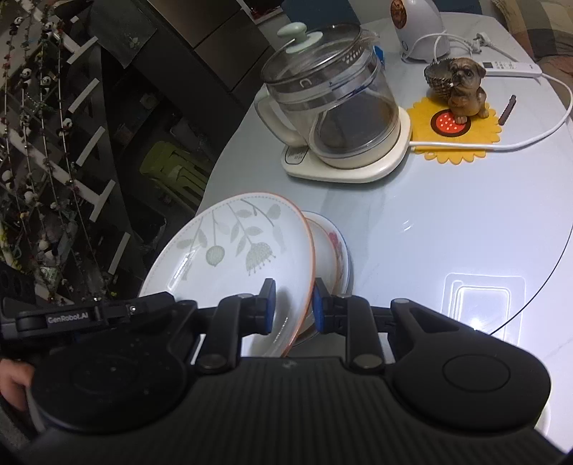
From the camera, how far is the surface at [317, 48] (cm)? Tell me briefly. The camera is separated from the surface at [317, 48] by 26.5 cm.
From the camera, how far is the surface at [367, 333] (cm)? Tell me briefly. The camera is separated from the surface at [367, 333] by 7.0 cm.
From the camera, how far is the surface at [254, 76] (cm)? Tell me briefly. The camera is separated from the surface at [254, 76] by 147.2 cm.
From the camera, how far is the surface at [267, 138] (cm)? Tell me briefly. The camera is separated from the surface at [267, 138] by 63.1 cm.
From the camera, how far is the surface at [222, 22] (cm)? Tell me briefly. The camera is separated from the surface at [222, 22] by 121.4 cm.
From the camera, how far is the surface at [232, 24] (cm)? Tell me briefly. The camera is separated from the surface at [232, 24] by 127.4 cm.
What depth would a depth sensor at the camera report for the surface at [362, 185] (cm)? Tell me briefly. The surface at [362, 185] appears at a camera distance of 40.1 cm.
